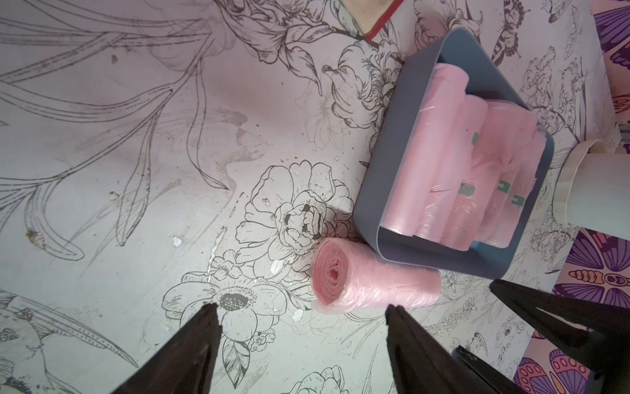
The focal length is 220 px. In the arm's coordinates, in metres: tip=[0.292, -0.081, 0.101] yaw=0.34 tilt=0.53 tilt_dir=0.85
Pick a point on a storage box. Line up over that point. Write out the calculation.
Storage box: at (382, 191)
Going straight down, the gripper lands at: (253, 238)
Gap right in the picture ≈ 0.100 m
Gap up in the picture ≈ 0.031 m
Picture right, in the arm's axes = (cos(yaw), sin(yaw)) = (cos(0.34), sin(0.34)) = (0.943, 0.333)
Picture up, in the arm's axes = (-sin(yaw), cos(yaw)) = (-0.333, 0.943)
Move = gap right × picture right + gap up × picture up = 0.100 × (0.943, 0.333) + 0.031 × (-0.333, 0.943) = (0.084, 0.063) m
New position = tip + move = (0.292, -0.081) + (0.084, 0.063) = (0.376, -0.018) m
Distance to move = √(0.084² + 0.063²) = 0.105 m
Lined up already (within 0.02 m)? 0.105 ≥ 0.02, so no
